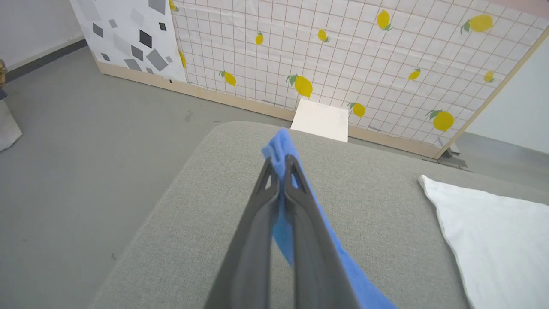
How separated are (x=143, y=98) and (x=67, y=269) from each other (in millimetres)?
807

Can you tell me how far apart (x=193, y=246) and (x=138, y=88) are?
116.6 centimetres

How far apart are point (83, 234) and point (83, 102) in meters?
0.741

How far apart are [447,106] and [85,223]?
134.3 cm

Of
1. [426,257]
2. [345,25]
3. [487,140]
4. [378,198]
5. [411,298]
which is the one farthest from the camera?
[487,140]

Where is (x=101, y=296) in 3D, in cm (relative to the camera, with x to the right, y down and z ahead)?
(-20.6, 17.8, 24.0)

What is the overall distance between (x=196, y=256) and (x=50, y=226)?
698 mm

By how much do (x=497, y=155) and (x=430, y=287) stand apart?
1.261m

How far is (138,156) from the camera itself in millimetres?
834

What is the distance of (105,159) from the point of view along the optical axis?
81.4cm

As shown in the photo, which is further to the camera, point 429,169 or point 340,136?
point 340,136

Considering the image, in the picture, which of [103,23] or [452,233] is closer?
[452,233]

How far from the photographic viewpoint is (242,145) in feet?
1.420

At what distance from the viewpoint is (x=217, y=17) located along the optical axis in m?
0.798

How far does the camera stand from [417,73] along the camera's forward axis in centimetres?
75.2

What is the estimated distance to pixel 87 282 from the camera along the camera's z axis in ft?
1.778

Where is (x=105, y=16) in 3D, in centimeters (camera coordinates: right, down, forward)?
(-75.0, -58.9, 90.5)

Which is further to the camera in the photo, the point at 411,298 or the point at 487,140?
the point at 487,140

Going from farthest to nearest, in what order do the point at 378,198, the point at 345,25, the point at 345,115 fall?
1. the point at 345,115
2. the point at 345,25
3. the point at 378,198

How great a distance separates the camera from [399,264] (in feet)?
0.940

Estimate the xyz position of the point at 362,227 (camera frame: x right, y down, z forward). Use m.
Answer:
(0.136, 0.122, 0.320)

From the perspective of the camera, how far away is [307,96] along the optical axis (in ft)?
3.072

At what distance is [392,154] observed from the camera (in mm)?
448
